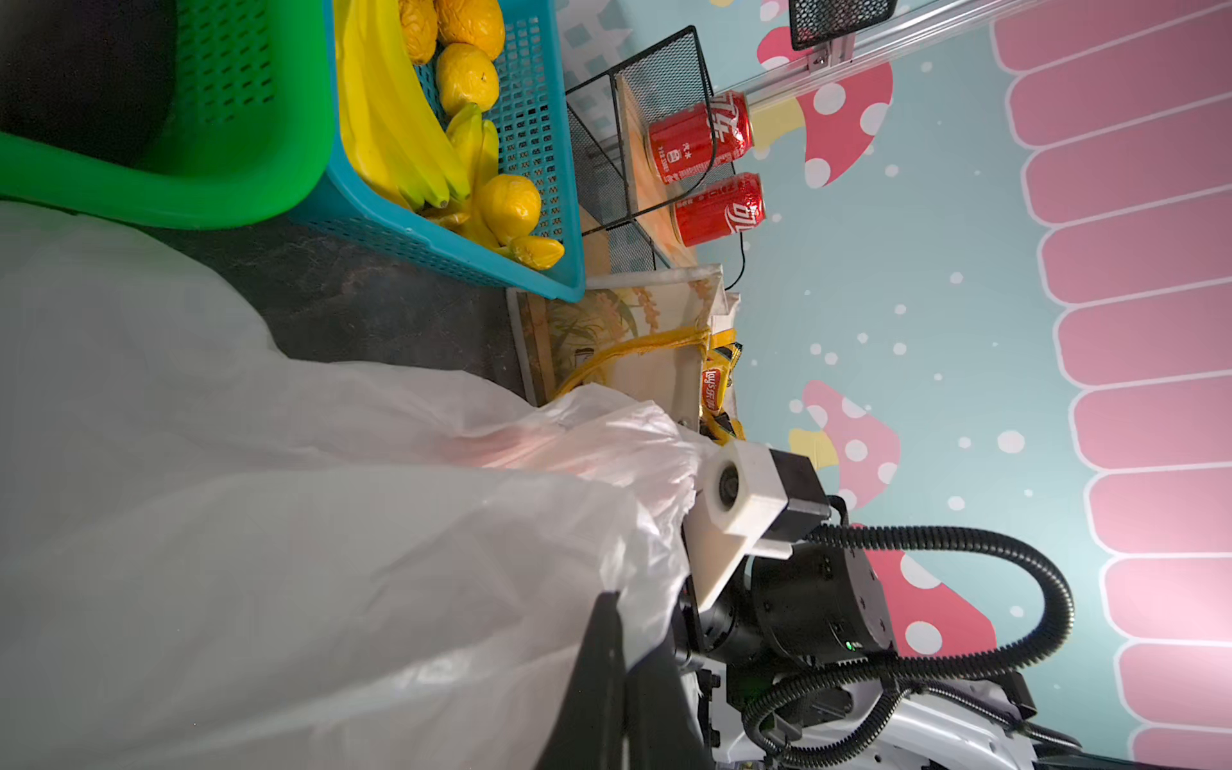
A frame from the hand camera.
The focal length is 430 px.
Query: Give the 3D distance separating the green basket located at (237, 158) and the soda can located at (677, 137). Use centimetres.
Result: 40.4 centimetres
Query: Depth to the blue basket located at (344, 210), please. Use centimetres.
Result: 22.8 centimetres
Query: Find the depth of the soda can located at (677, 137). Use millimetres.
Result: 477 millimetres
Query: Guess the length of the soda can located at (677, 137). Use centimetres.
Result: 11.1 centimetres
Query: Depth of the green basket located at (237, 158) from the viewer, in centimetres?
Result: 17.8 centimetres
